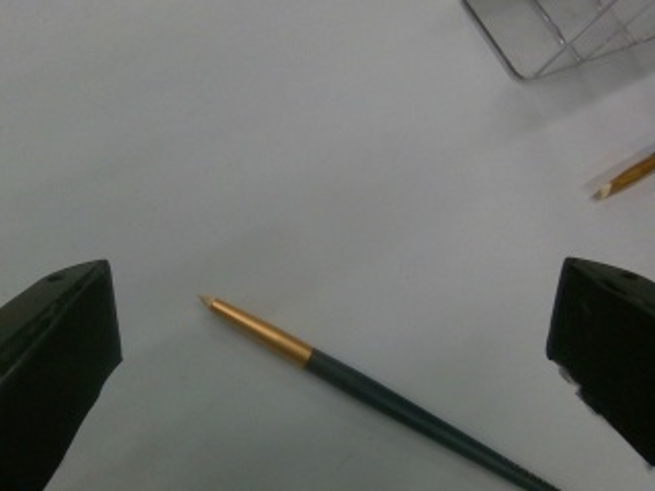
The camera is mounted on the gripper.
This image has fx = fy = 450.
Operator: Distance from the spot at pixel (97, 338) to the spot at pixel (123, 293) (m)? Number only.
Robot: 0.069
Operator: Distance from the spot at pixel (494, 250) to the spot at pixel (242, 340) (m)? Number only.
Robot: 0.106
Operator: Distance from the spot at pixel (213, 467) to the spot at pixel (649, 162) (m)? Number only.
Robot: 0.225
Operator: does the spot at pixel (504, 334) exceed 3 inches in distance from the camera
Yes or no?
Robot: Yes.
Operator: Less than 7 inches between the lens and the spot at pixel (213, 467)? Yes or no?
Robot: Yes.
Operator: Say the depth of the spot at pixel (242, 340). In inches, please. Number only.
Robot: 5.7
